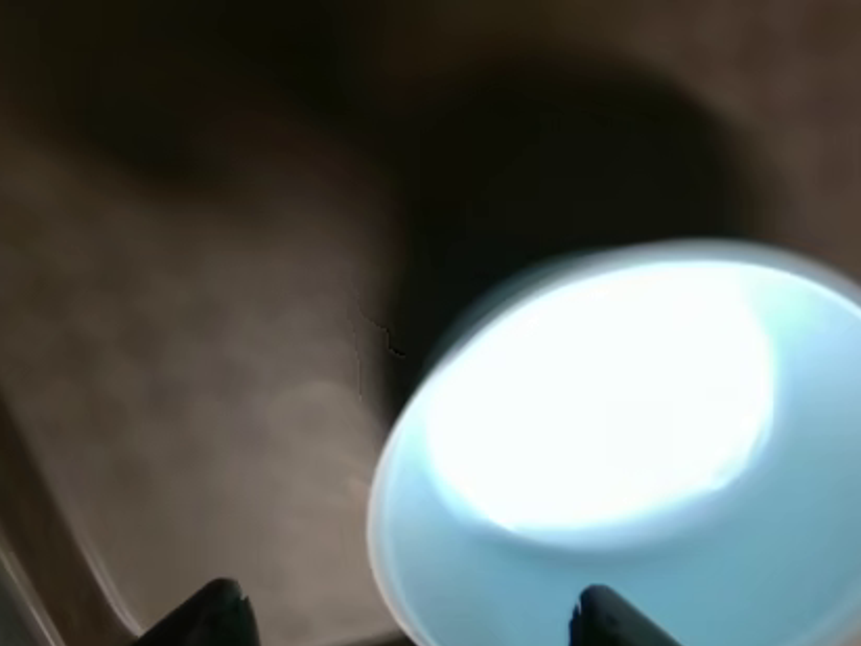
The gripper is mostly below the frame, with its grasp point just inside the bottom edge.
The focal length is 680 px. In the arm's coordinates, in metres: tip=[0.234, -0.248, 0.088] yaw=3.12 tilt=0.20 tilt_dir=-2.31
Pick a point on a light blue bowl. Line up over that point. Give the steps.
Light blue bowl: at (671, 440)
Going straight down, the gripper lands at: (361, 399)
Gap right in the image ≈ 0.084 m
Gap up in the image ≈ -0.010 m
Image right, in the arm's axes = (cos(yaw), sin(yaw)) = (cos(3.12), sin(3.12)) = (-1.000, 0.022)
Image up, in the arm's axes = (-sin(yaw), cos(yaw)) = (-0.022, -1.000)
Move = gap right · image right + gap up · image up = 0.084 · (-1.000, 0.022) + (-0.010) · (-0.022, -1.000) = (-0.084, 0.012) m
Target = tip + move = (0.234, -0.248) + (-0.084, 0.012) = (0.150, -0.236) m
Length of the move = √((-0.084)² + 0.012²) = 0.085 m
Already lined up (within 0.02 m)? 0.085 ≥ 0.02, so no
